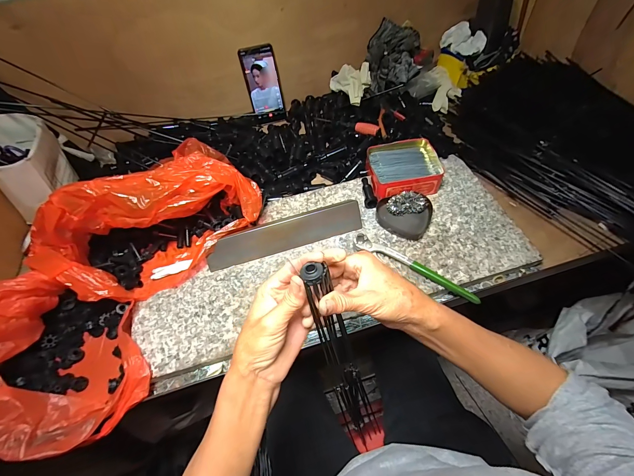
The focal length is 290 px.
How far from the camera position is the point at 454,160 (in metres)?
0.580

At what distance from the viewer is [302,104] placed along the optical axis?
2.420ft

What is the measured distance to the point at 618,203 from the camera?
0.480 metres

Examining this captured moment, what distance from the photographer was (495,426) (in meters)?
0.457

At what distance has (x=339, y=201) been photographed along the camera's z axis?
0.549m

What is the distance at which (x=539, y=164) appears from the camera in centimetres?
54.0

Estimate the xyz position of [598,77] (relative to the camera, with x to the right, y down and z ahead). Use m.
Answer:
(0.569, -0.324, 0.588)

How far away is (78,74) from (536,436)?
0.898m

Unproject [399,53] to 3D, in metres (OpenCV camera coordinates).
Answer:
(0.189, -0.422, 0.666)

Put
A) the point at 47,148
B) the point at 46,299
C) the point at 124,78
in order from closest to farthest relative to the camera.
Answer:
the point at 46,299
the point at 47,148
the point at 124,78

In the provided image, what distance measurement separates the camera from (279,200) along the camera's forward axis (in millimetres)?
562

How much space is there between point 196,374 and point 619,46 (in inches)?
36.19

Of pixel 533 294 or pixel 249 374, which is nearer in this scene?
pixel 249 374

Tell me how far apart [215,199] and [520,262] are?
0.516 m

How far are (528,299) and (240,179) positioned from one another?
3.211ft

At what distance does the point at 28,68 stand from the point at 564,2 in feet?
3.394

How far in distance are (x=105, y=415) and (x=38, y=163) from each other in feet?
1.417

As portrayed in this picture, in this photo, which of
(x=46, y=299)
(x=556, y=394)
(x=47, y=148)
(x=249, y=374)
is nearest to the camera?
(x=249, y=374)

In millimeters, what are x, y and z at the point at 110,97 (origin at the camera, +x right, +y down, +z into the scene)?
(-423, -288, 597)

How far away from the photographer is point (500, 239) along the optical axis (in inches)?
18.78

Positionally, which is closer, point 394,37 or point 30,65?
point 30,65

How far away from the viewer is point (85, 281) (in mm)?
415

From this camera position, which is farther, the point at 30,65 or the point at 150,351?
the point at 30,65
